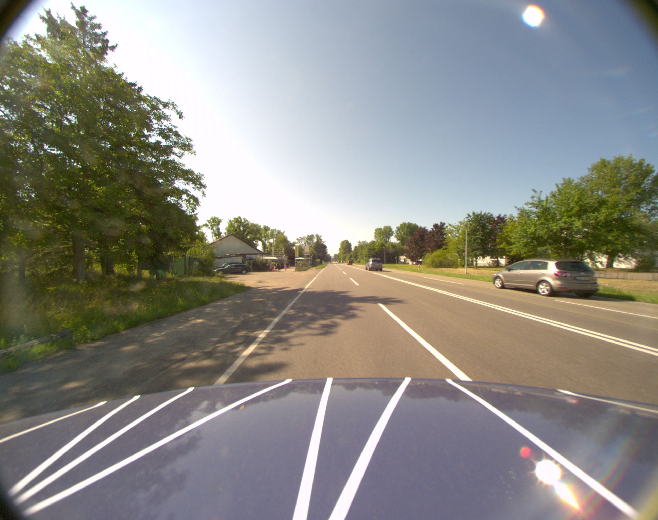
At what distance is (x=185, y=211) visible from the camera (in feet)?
48.8

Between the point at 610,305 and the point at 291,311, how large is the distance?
11.5 metres

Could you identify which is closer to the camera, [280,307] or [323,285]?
[280,307]

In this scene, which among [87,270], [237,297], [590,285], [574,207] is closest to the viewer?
[590,285]

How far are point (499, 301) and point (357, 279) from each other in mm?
11401

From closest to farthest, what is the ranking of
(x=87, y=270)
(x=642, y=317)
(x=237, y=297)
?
(x=642, y=317) < (x=237, y=297) < (x=87, y=270)

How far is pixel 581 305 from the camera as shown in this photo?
8204mm

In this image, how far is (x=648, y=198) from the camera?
32.2 meters

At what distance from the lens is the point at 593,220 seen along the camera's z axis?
1842cm

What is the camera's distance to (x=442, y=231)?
5173 centimetres

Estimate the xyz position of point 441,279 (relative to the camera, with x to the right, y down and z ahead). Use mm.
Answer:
(8847, 1379, 18437)

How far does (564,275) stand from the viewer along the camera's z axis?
8825 mm

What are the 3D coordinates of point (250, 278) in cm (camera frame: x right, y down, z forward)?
(-842, 171, 2444)

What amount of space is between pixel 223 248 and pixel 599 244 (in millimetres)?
57257

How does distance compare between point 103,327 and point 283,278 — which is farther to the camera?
point 283,278

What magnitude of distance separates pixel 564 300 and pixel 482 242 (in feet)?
86.7

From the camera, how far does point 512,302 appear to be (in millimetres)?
8597

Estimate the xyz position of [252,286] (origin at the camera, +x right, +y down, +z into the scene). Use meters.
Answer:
(-5.68, 1.73, 16.96)

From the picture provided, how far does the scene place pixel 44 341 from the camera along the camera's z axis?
15.7 ft

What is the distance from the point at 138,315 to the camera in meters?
6.01

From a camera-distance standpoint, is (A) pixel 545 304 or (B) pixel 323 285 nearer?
(A) pixel 545 304

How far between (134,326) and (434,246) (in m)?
53.6

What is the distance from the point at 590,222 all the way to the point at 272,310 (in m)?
26.4
